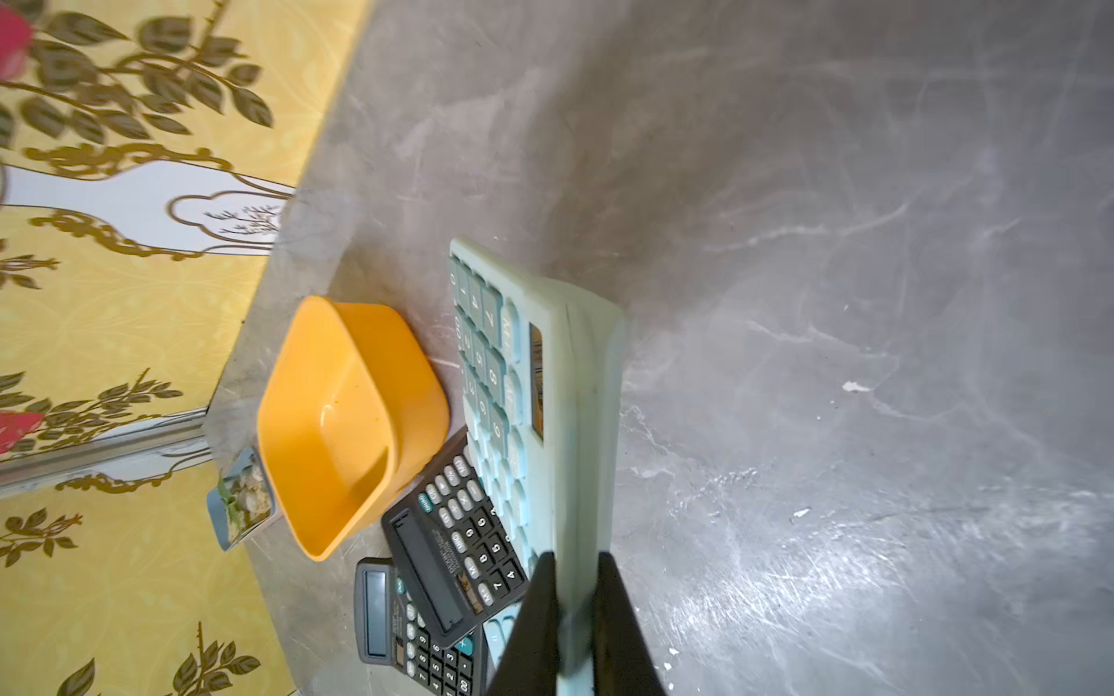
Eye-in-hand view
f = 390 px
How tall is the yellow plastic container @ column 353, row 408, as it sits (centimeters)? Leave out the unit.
7.2
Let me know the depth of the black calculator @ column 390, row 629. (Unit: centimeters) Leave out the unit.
40.7
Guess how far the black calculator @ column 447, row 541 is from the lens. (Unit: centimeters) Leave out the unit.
33.8
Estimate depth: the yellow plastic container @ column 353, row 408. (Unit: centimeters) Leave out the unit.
43.4
